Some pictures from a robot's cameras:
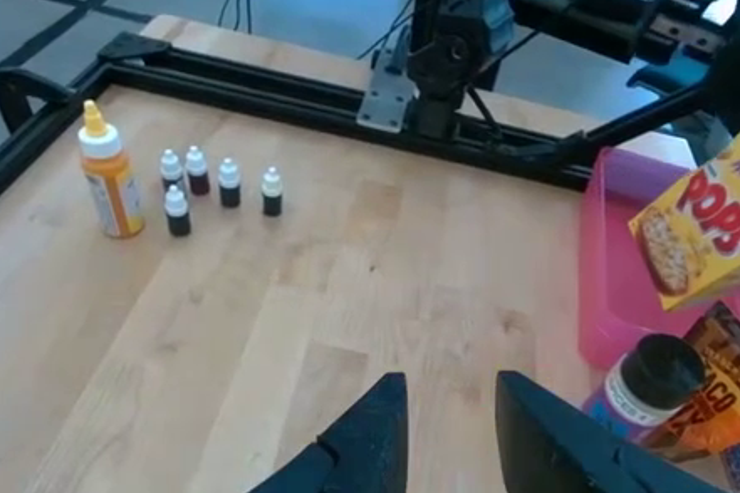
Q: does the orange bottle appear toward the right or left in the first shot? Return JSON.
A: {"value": "left"}
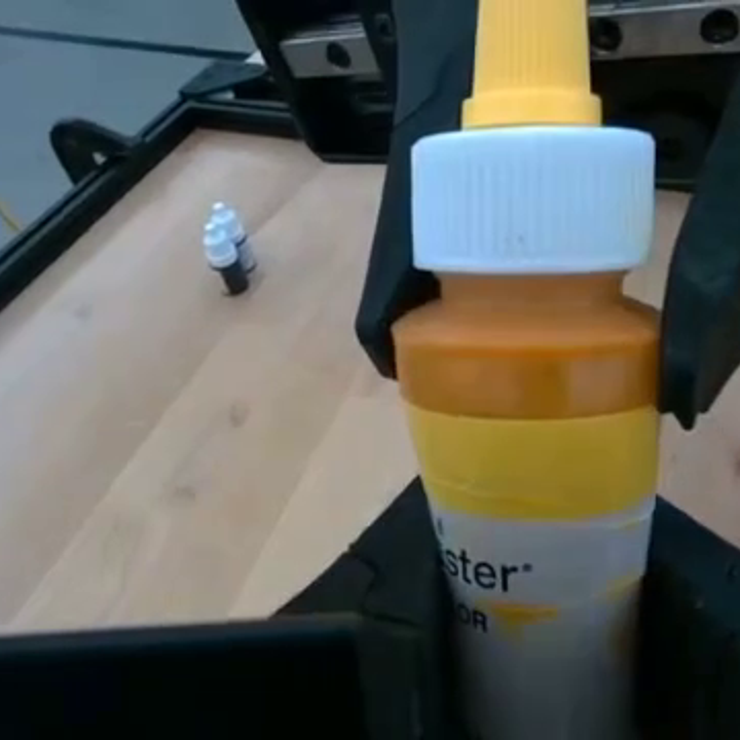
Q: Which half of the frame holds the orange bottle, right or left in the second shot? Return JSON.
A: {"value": "right"}
